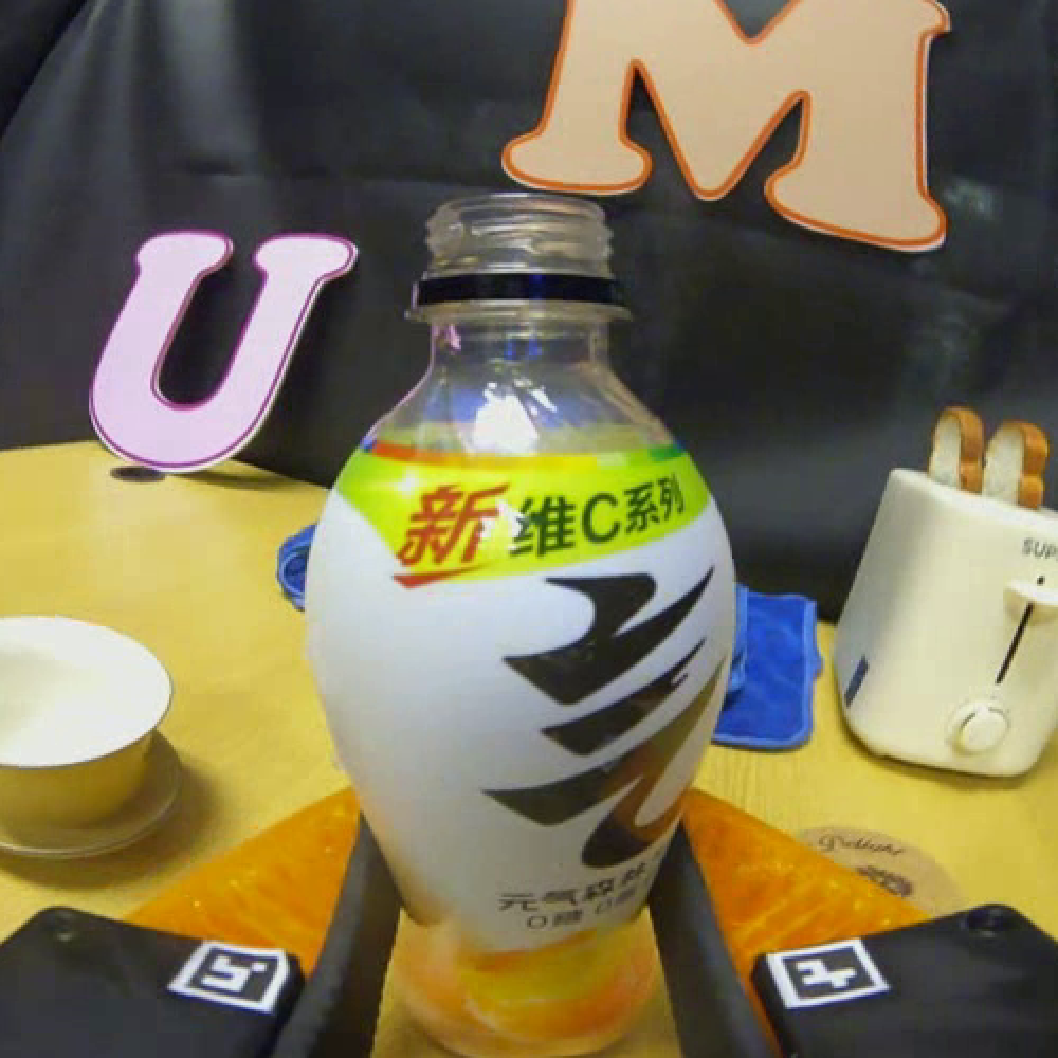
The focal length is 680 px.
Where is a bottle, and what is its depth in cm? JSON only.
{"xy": [523, 566], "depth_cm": 7.6}
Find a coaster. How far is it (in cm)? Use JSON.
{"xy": [26, 841], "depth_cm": 14.3}
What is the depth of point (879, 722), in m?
0.345
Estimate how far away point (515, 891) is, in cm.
8.8
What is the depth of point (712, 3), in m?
0.448
